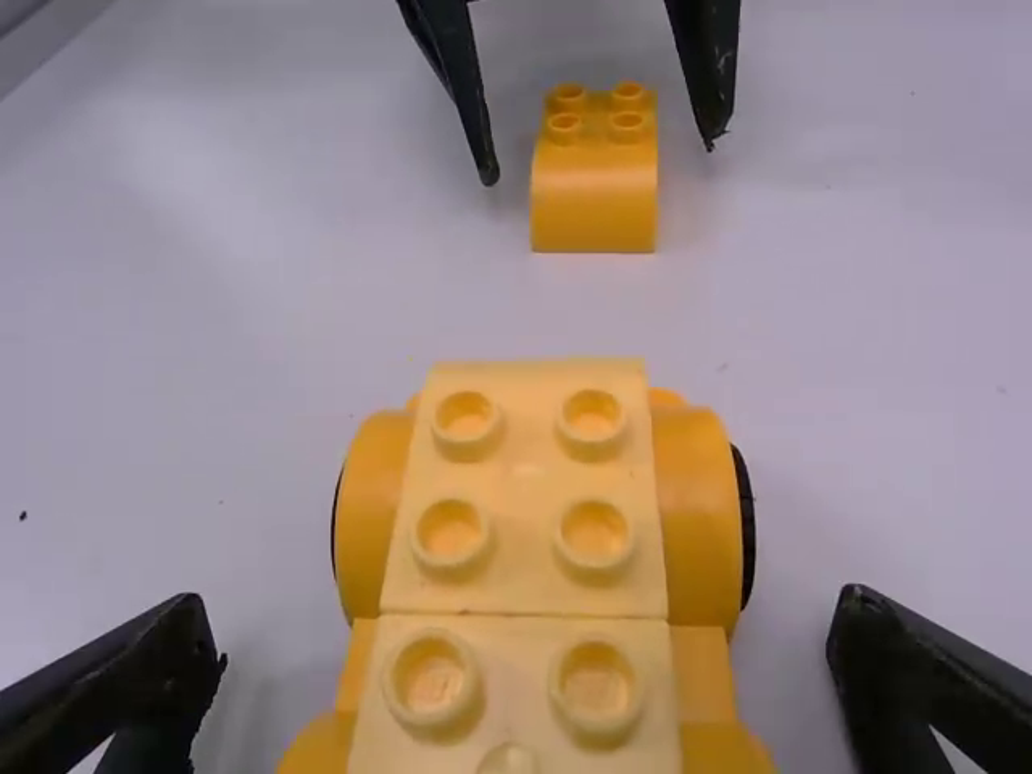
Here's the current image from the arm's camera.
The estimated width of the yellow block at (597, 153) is 3.1 cm.
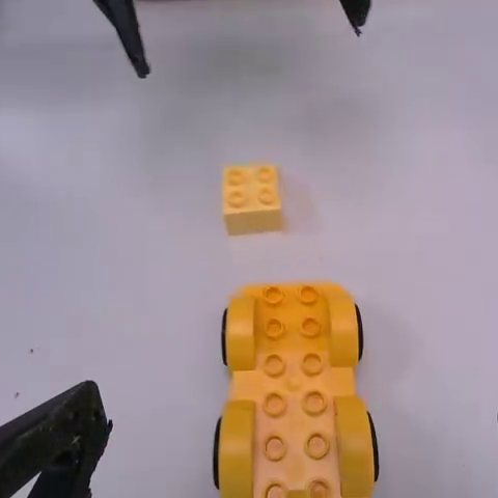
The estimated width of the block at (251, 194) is 3.2 cm.
